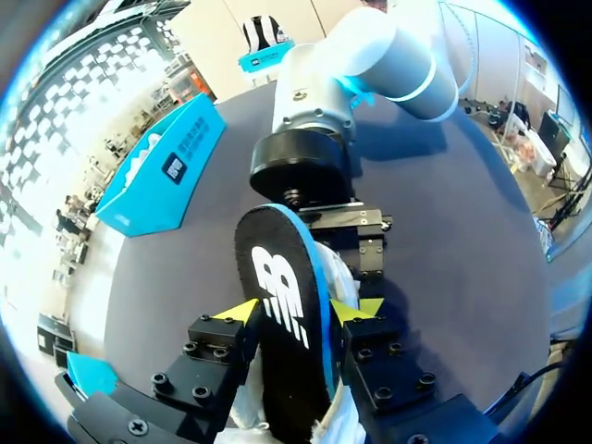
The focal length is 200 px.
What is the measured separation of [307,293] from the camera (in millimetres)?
92

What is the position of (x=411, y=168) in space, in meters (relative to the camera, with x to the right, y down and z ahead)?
(0.171, -0.085, 0.241)

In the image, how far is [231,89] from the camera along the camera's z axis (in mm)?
1884

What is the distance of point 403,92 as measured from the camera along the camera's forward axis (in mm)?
154

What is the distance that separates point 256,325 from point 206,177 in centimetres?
38.9

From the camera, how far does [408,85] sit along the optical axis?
5.57 inches

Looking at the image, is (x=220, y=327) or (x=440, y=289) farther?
(x=440, y=289)

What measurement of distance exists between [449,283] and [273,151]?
21.5 centimetres

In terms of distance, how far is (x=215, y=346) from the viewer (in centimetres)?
6.9

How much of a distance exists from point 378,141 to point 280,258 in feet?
0.937

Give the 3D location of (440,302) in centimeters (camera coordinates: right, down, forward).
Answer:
(15.4, 8.0, 15.2)

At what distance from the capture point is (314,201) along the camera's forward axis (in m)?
0.155

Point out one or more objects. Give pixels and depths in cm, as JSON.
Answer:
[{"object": "insole", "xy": [282, 315], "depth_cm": 10.5}]

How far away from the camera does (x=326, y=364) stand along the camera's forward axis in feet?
0.275

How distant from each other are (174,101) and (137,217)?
21.234 feet

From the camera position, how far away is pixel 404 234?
0.667ft

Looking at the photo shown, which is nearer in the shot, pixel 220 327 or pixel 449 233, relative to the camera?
pixel 220 327

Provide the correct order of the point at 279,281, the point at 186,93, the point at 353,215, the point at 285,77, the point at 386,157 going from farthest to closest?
the point at 186,93 > the point at 386,157 > the point at 285,77 > the point at 353,215 > the point at 279,281
